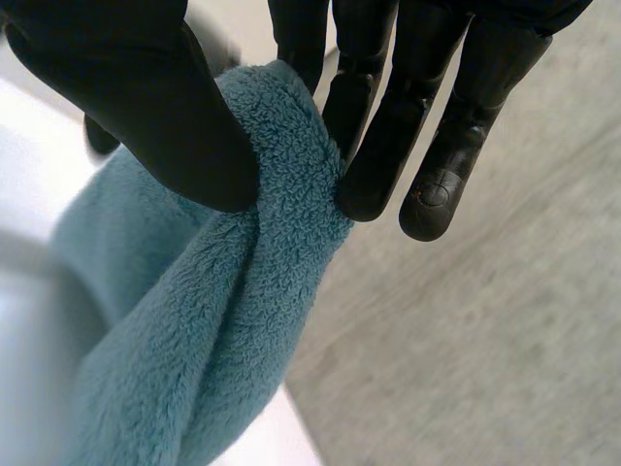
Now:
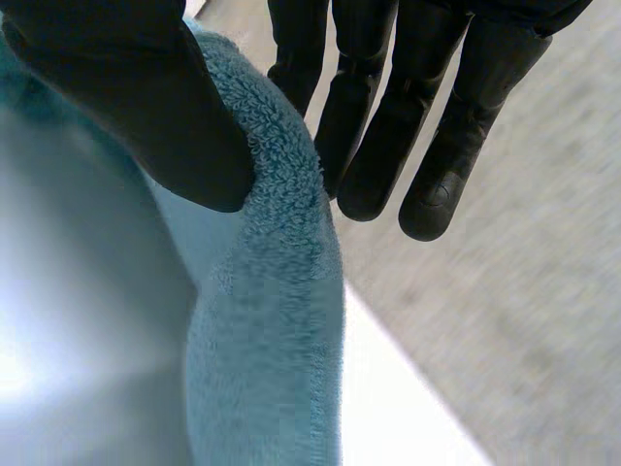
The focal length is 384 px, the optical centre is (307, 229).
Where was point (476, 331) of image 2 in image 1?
out of view
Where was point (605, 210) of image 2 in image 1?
[562, 420]
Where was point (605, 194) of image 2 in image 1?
[563, 404]
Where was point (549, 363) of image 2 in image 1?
out of view
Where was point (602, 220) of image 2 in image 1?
[558, 431]
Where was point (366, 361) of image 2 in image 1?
out of view
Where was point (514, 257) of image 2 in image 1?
[474, 449]
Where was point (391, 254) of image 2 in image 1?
[357, 418]
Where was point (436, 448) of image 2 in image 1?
out of view
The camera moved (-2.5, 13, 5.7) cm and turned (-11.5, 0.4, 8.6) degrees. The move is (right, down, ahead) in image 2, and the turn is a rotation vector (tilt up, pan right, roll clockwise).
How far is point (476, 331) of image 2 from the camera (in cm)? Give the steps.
Same point in image 1: out of view, so can't triangulate
Depth by eye ≈ 58.4 cm
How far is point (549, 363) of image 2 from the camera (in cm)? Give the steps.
Same point in image 1: out of view, so can't triangulate
Depth by eye ≈ 53.9 cm
